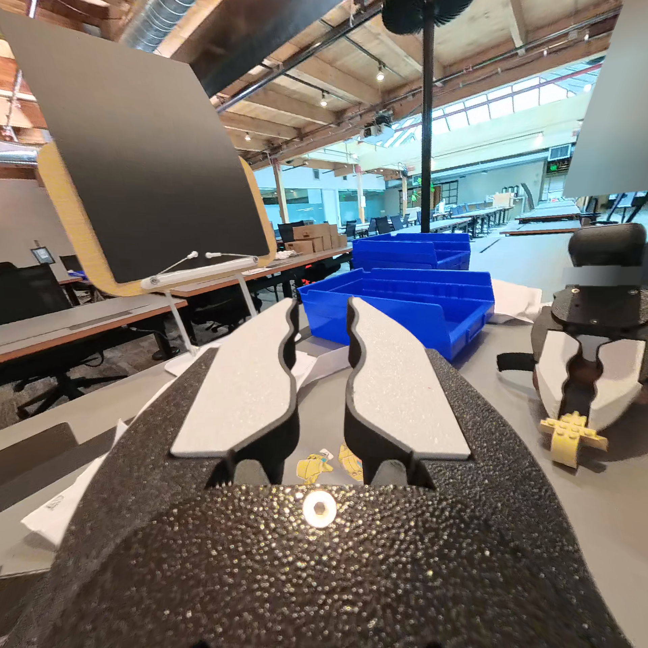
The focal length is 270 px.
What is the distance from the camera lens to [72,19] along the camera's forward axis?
9.592 ft

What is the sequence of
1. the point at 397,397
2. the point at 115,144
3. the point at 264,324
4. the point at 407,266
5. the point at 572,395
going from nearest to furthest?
the point at 397,397
the point at 264,324
the point at 572,395
the point at 115,144
the point at 407,266

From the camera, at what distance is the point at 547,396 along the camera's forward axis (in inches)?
10.11

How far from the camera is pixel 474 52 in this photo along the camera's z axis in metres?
4.249

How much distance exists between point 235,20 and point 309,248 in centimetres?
199.5

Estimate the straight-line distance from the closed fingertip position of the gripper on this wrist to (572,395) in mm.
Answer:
345

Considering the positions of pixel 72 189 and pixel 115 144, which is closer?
pixel 72 189

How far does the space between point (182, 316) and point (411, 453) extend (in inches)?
83.44

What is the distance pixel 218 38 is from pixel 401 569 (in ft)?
12.489

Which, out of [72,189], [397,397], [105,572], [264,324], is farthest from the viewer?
[72,189]

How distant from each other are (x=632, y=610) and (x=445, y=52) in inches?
244.37

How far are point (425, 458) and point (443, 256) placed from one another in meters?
0.906

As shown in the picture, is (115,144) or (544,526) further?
(115,144)

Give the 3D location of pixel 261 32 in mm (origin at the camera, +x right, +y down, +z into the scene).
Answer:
(-511, -2380, 2218)

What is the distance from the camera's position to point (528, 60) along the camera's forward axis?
403.2cm

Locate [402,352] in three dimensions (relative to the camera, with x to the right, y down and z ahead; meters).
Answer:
(0.026, 0.010, 0.092)

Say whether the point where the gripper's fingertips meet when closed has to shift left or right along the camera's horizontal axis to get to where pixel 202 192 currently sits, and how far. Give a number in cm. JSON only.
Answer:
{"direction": "left", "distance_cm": 22.8}

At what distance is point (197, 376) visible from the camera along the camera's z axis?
0.082 m

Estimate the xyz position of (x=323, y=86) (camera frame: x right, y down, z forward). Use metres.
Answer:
(-0.015, -4.339, 4.962)

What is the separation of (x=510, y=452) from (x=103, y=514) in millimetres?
86

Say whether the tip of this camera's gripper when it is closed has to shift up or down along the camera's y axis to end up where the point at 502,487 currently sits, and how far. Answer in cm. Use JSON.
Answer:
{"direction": "down", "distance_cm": 4.4}

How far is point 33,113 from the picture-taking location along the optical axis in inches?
168.38

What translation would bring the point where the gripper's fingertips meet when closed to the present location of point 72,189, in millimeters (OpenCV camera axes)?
(-364, -184, 251)

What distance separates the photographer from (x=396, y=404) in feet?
0.241

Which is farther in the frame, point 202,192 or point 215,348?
point 202,192

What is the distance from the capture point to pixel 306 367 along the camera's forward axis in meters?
0.411

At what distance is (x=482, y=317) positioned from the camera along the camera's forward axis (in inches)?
17.25
